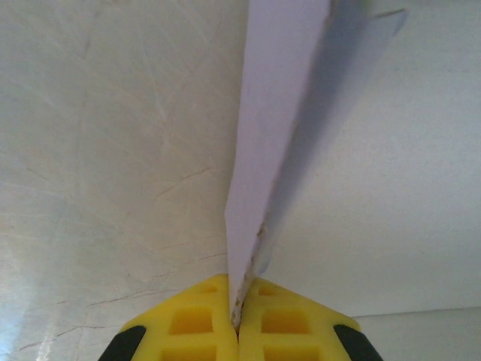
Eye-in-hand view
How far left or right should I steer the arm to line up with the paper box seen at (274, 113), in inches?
right by 0.3 in
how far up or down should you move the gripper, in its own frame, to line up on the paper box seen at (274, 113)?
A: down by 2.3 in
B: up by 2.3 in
B
